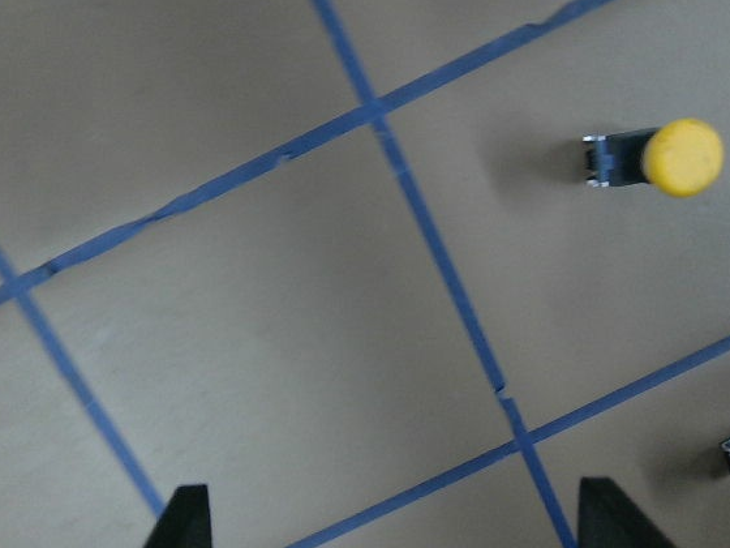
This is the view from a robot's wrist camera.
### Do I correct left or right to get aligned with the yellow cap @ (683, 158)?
Right.

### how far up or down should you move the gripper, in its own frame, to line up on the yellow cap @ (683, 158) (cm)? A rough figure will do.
Up 10 cm.

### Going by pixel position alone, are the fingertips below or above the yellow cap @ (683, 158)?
Below.

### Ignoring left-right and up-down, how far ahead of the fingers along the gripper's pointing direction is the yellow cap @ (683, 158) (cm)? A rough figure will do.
Approximately 19 cm.

